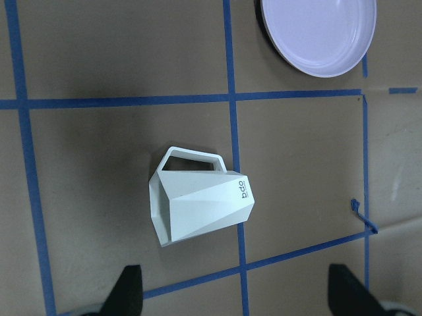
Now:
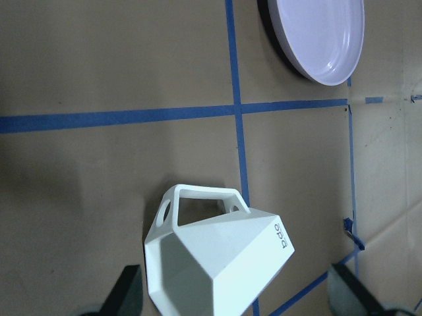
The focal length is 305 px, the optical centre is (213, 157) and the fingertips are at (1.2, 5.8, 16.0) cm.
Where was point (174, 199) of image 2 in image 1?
[166, 155]
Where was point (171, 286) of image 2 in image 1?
[163, 213]
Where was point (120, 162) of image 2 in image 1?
[135, 130]
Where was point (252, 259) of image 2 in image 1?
[209, 198]
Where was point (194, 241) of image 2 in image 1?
[168, 179]
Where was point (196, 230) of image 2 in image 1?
[174, 174]
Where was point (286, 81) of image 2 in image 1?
[284, 75]
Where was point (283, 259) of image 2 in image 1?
[241, 206]
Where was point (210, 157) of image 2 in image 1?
[205, 132]
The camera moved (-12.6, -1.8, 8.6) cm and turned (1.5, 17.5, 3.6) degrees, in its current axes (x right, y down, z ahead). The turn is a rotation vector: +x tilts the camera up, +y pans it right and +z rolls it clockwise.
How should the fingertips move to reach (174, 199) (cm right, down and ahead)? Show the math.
Match in image 1: (166, 155)
Lens distortion: small
With the camera's turn undone = (166, 155) rotated by (-1.5, -17.5, -3.6) degrees = (63, 170)
Shift in x = 63 − 174 = -111 px
Pixels from centre = 63 − 213 = -150 px
Depth = (focal length × move right − pixels from centre × move ahead) ÷ shift = (305 × (-12.6) − (-150) × 8.6) ÷ (-111) = (-3843 − (-1290)) ÷ (-111) = -2553 ÷ (-111) = 23.0 cm
Right of the camera = (x − centre x) × depth ÷ focal length = (174 − 213) × 23.0 ÷ 305 = -2.9 cm
Down from the camera = (y − centre y) × depth ÷ focal length = (199 − 157) × 23.0 ÷ 305 = 3.2 cm
From the fingertips = (right, down, depth) − fingertips = (-2.9, 3.2, 23.0) − (1.2, 5.8, 16.0) = (-4.1, -2.6, 7.0) cm
Is that point where the fingertips would close? no
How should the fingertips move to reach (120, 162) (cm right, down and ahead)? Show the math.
Match in image 1: (135, 130)
Lens distortion: small
With the camera's turn undone = (135, 130) rotated by (-1.5, -17.5, -3.6) degrees = (22, 144)
Shift in x = 22 − 120 = -98 px
Pixels from centre = 22 − 213 = -191 px
Depth = (focal length × move right − pixels from centre × move ahead) ÷ shift = (305 × (-12.6) − (-191) × 8.6) ÷ (-98) = (-3843 − (-1642.6)) ÷ (-98) = -2200.4 ÷ (-98) = 22.5 cm
Right of the camera = (x − centre x) × depth ÷ focal length = (120 − 213) × 22.5 ÷ 305 = -6.9 cm
Down from the camera = (y − centre y) × depth ÷ focal length = (162 − 157) × 22.5 ÷ 305 = 0.4 cm
From the fingertips = (right, down, depth) − fingertips = (-6.9, 0.4, 22.5) − (1.2, 5.8, 16.0) = (-8.1, -5.4, 6.5) cm
Is that point where the fingertips would close? no
